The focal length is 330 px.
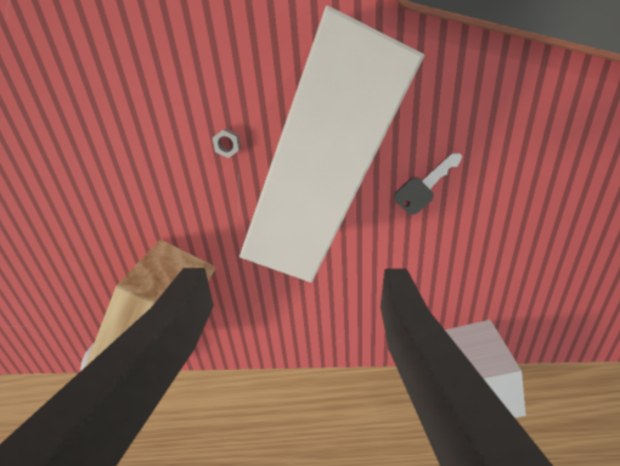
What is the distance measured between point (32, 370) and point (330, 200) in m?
0.313

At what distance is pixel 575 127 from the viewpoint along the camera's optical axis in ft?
0.571

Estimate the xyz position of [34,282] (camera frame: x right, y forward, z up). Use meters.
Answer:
(-0.196, 0.242, -0.036)

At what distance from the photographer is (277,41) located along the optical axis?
0.165 m

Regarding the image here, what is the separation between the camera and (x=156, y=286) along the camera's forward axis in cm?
18.7

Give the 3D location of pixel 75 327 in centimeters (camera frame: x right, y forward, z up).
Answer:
(-18.1, 26.1, -7.4)

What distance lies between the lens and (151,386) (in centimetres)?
7.7

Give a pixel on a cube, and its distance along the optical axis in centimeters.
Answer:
(492,361), 20.7 centimeters

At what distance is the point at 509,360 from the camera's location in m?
0.203

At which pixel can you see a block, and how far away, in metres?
(327, 142), 0.131 metres

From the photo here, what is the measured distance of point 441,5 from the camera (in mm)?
148

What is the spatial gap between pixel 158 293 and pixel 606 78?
0.255 meters

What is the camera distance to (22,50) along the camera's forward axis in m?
0.174

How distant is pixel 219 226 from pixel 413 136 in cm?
12.8

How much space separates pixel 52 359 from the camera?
27.9 cm

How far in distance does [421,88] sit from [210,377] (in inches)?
10.42

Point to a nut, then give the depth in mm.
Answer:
[221,147], 187 mm

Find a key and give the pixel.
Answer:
[423, 186]
